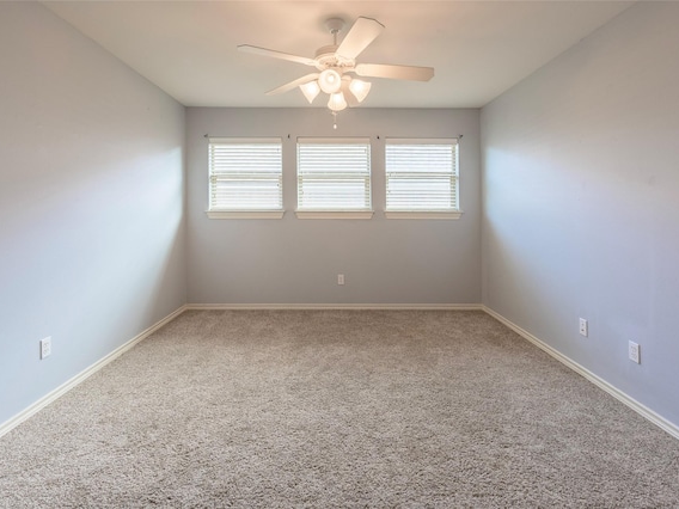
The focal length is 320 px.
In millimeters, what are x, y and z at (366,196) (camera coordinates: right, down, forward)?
(322, -700, 3895)

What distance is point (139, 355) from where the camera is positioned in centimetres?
262

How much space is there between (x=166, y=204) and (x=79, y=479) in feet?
8.60

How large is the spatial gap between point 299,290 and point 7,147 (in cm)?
277

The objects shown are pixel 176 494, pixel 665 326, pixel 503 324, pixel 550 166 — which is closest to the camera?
pixel 176 494

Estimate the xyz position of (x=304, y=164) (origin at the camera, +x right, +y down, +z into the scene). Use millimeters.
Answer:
(-427, -1084, 3853)

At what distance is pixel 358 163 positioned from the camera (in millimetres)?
3879

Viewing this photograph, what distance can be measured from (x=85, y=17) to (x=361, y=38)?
71.5 inches

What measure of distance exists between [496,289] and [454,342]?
42.5 inches

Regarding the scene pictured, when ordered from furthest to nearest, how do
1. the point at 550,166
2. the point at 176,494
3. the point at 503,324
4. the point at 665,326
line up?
the point at 503,324
the point at 550,166
the point at 665,326
the point at 176,494

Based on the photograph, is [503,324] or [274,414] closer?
[274,414]

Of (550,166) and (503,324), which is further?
(503,324)

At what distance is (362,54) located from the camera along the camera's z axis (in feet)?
8.34

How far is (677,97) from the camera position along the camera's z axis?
67.0 inches

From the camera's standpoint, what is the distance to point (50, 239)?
1.96 metres

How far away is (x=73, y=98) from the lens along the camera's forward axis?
212 centimetres

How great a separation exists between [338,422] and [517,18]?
2.72 m

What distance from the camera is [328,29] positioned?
7.02 feet

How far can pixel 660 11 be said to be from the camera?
5.83 ft

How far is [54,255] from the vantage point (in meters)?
1.98

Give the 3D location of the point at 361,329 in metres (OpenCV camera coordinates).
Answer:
(0.22, 0.76, 3.25)

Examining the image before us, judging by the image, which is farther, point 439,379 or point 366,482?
point 439,379

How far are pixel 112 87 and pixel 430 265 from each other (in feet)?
11.6
